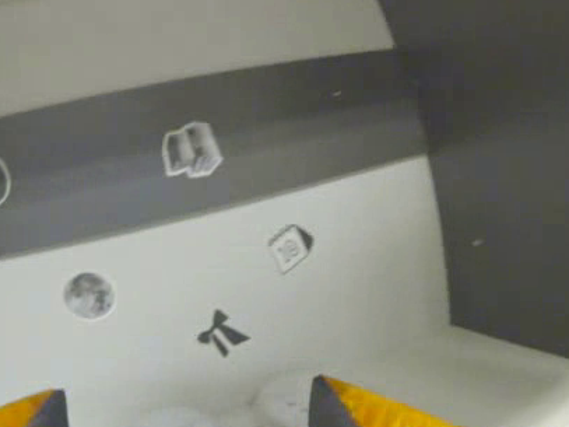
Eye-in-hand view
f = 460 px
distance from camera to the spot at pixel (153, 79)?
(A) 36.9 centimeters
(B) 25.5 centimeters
(A)
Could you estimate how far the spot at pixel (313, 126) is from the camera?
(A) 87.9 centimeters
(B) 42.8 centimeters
(B)
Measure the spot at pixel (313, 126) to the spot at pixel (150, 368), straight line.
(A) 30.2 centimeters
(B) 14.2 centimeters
(A)
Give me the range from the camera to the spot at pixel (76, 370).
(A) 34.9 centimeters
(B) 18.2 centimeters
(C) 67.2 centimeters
(A)
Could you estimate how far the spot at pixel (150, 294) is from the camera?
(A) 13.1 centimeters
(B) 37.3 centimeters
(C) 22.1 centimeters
(B)
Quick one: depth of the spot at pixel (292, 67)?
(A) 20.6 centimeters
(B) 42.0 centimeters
(B)
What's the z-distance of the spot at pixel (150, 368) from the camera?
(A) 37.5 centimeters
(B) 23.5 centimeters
(A)
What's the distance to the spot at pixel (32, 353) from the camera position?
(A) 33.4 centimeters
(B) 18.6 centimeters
(A)
